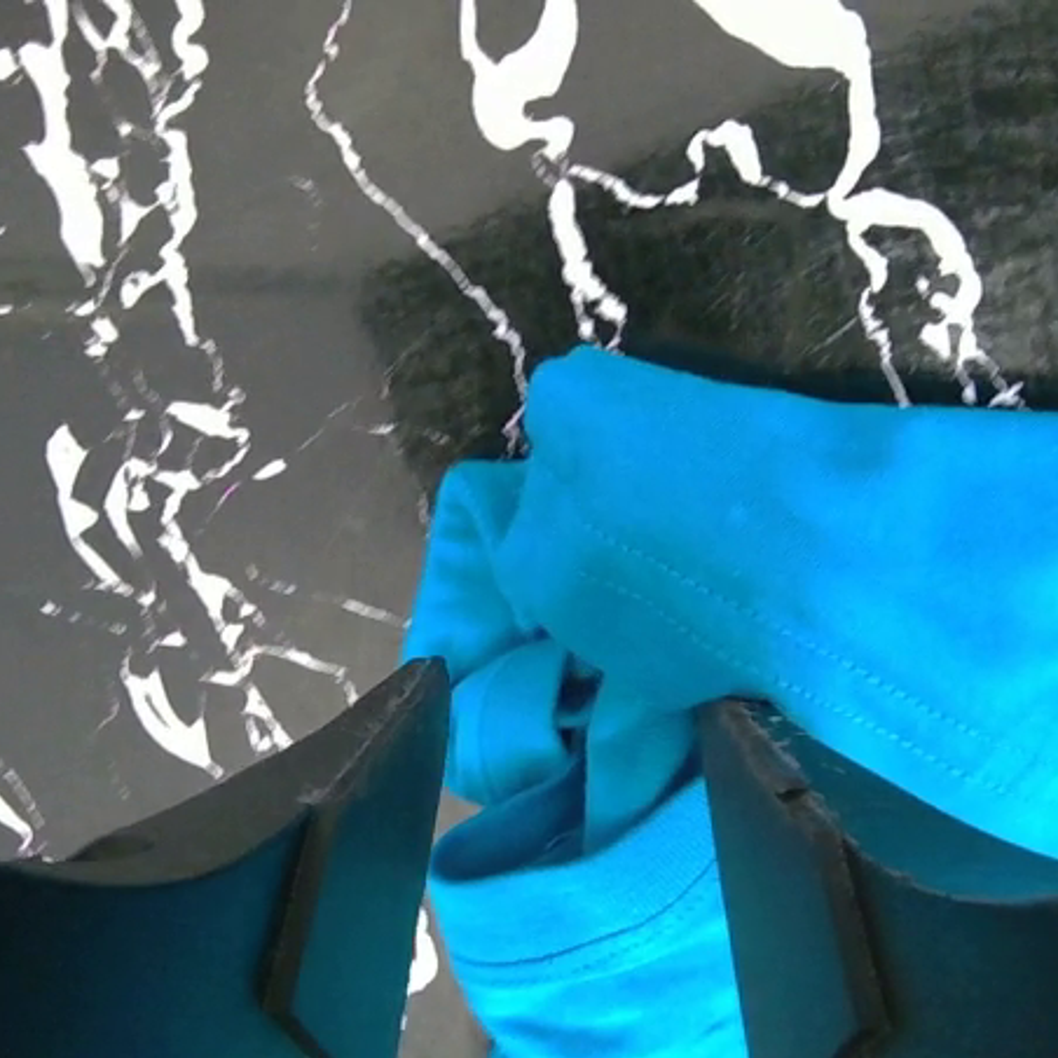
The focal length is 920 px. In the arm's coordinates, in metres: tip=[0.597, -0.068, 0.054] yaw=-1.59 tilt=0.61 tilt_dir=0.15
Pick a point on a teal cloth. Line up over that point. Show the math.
Teal cloth: pixel (1045, 619)
Spot straight below the gripper: (572, 688)
Offset right in the picture: about 0.074 m
Offset up in the picture: about 0.014 m
Picture right, in the arm's axes = (cos(yaw), sin(yaw)) = (cos(-1.59), sin(-1.59)) = (-0.019, -1.000)
Picture up, in the arm's axes = (-sin(yaw), cos(yaw)) = (1.000, -0.019)
Move = offset right * picture right + offset up * picture up = 0.074 * (-0.019, -1.000) + 0.014 * (1.000, -0.019) = (0.013, -0.074) m
New position = tip + move = (0.597, -0.068) + (0.013, -0.074) = (0.610, -0.142) m
Length of the move = sqrt(0.013^2 + (-0.074)^2) = 0.075 m
Lined up before the move (within 0.02 m)? 0.075 >= 0.02, so no
